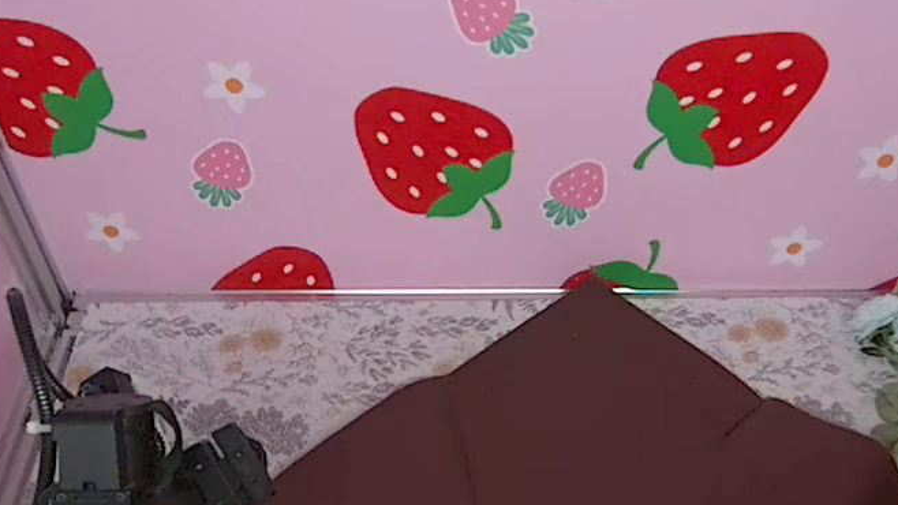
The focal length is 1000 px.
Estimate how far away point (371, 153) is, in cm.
112.8
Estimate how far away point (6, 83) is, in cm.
105.7
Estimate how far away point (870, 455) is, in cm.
103.6
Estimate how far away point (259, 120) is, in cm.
109.1
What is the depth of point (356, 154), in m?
1.131
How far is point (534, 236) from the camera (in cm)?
121.2
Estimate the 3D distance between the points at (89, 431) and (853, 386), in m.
0.873
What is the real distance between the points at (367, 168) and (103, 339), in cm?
38.7
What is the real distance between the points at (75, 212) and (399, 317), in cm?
40.5
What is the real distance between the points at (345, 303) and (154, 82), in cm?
33.6
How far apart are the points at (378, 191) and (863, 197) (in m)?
0.570
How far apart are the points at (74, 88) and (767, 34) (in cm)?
72.7
